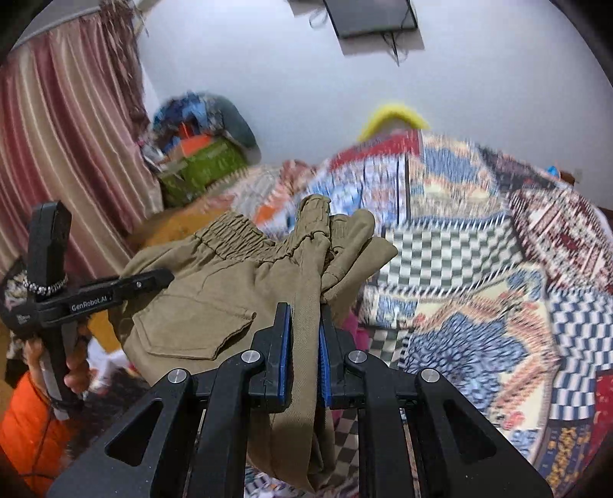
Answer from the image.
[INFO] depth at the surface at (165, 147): 1.288m
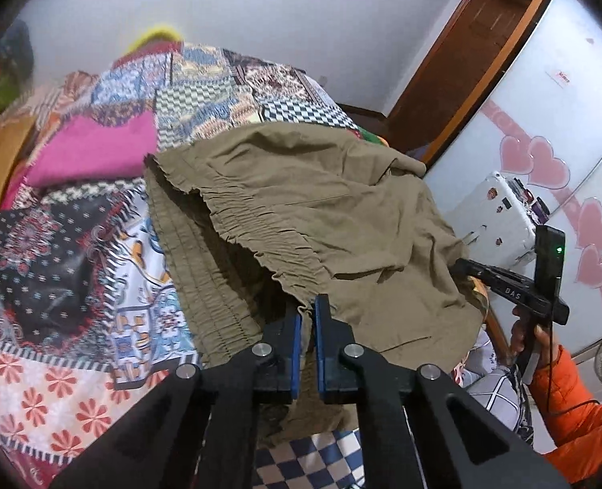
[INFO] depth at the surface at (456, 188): 1.207m
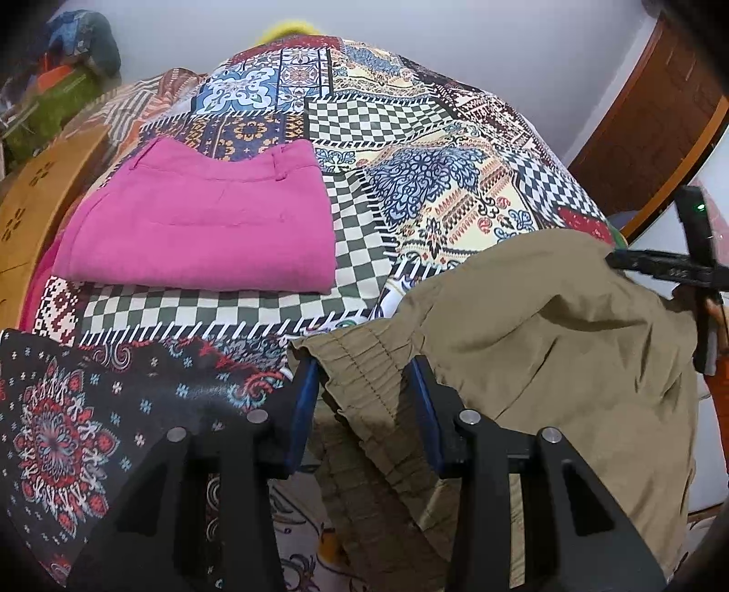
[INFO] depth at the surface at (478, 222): 0.207m
